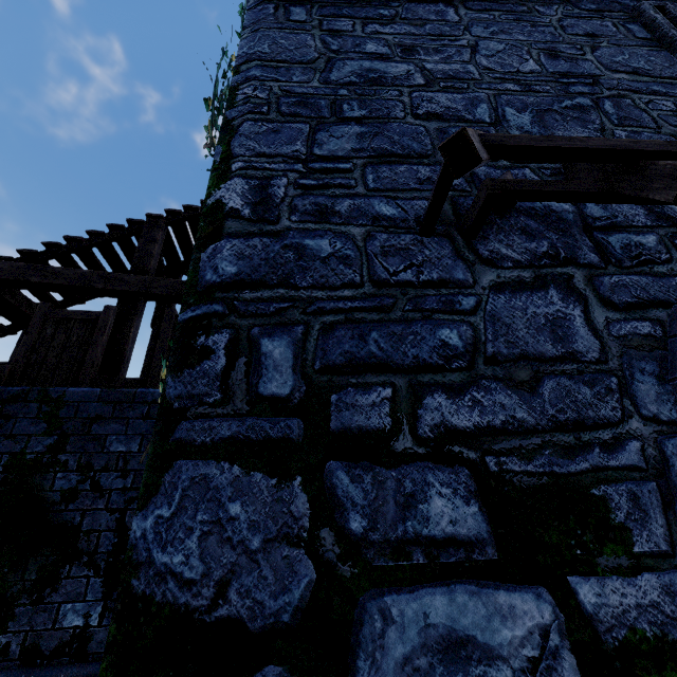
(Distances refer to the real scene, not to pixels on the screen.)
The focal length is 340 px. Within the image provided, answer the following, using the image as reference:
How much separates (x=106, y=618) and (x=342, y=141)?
4.87 meters

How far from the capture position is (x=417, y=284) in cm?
243

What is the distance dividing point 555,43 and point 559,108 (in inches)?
62.0

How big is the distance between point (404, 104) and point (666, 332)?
10.2 ft

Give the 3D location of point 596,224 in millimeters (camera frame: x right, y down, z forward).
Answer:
(2145, -947, 2818)

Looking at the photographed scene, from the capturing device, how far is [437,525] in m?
1.72

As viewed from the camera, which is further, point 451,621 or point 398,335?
point 398,335

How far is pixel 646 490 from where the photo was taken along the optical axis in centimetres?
185

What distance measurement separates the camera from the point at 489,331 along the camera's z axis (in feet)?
7.47

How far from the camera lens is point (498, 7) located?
15.8 feet

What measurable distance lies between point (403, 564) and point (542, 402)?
124 cm

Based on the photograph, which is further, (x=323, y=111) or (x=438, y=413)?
(x=323, y=111)

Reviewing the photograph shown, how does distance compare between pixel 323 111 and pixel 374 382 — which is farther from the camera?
pixel 323 111

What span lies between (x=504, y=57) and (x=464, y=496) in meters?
5.03

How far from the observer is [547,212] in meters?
2.86

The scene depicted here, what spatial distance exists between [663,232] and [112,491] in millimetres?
5671

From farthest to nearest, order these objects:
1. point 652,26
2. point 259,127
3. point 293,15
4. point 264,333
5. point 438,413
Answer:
1. point 652,26
2. point 293,15
3. point 259,127
4. point 264,333
5. point 438,413

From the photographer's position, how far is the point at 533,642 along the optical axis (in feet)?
4.99

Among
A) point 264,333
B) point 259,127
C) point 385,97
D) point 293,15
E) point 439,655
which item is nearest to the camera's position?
point 439,655

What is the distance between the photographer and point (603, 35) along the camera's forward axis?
15.0 ft

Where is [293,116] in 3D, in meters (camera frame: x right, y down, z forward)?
(-0.44, -2.17, 3.32)

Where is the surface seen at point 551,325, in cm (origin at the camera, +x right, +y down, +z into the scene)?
(146, -9, 233)

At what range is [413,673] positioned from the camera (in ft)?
4.76
